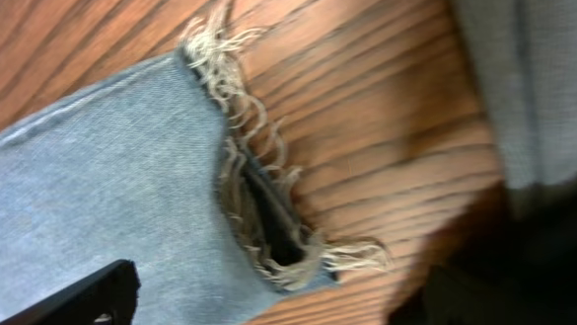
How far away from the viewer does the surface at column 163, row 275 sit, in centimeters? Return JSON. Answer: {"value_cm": 17.7}
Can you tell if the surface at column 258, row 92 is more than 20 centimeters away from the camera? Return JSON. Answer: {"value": false}
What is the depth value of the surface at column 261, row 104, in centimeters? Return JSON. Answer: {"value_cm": 12.3}
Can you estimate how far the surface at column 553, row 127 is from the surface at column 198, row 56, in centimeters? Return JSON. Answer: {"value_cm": 12.1}
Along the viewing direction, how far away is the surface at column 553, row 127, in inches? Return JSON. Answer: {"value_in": 4.0}
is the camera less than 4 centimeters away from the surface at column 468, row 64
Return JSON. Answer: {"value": false}
